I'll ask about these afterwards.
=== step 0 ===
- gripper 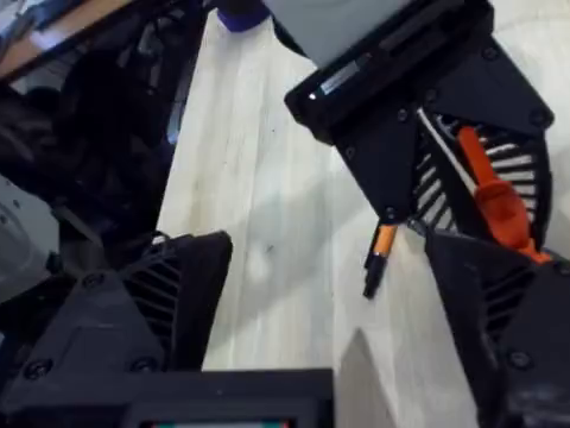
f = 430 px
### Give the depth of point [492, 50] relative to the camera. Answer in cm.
17.7 centimetres

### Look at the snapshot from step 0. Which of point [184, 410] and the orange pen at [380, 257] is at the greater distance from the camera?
the orange pen at [380, 257]

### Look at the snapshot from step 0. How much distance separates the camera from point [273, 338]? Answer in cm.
34.9 centimetres

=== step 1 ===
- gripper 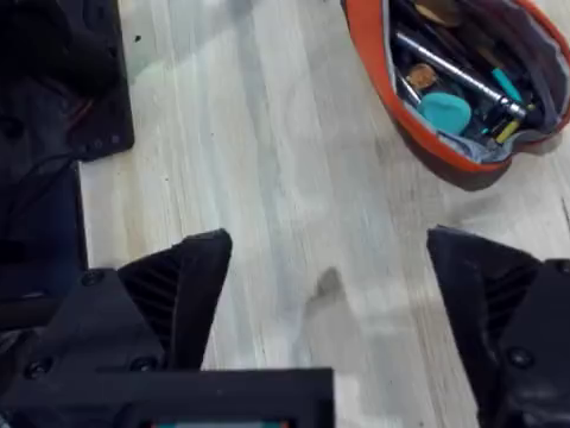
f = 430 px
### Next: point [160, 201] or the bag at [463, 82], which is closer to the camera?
the bag at [463, 82]

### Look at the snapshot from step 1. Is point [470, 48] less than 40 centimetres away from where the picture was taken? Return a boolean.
true

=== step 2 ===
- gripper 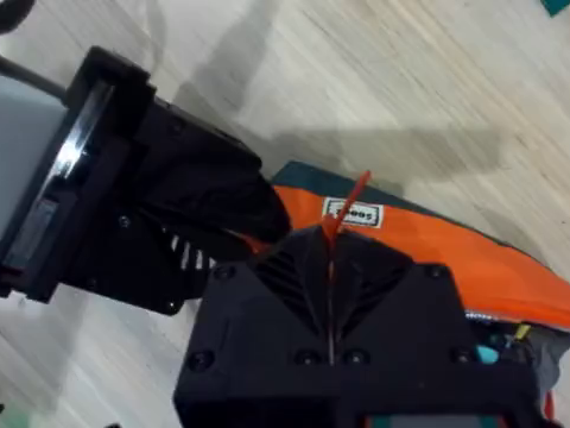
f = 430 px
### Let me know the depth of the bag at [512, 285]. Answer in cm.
21.6 centimetres

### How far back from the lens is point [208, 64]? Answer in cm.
30.8 centimetres

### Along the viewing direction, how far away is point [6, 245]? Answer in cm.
17.2 centimetres

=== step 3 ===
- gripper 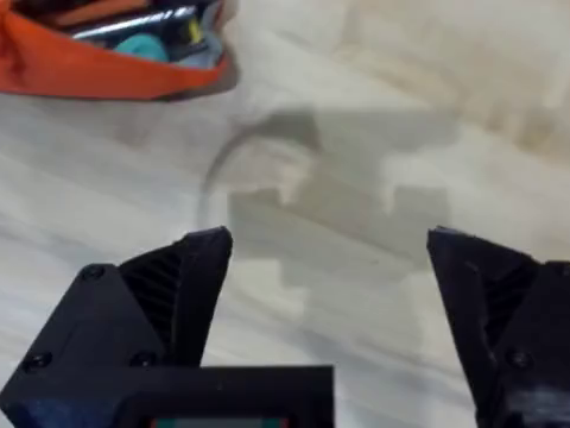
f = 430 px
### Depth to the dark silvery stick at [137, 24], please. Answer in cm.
31.0 centimetres

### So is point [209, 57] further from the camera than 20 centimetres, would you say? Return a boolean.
true

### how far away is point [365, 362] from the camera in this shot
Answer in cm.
40.1 centimetres

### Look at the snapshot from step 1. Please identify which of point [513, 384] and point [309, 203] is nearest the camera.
point [513, 384]

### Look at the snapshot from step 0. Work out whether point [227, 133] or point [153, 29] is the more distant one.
point [153, 29]

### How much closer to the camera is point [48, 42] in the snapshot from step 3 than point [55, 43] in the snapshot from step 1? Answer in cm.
12.6 centimetres

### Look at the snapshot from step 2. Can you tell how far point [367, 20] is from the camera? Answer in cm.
29.4 centimetres

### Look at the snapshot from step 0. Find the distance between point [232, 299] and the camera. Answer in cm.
39.2 centimetres

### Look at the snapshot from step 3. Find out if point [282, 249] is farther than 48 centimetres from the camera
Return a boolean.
false

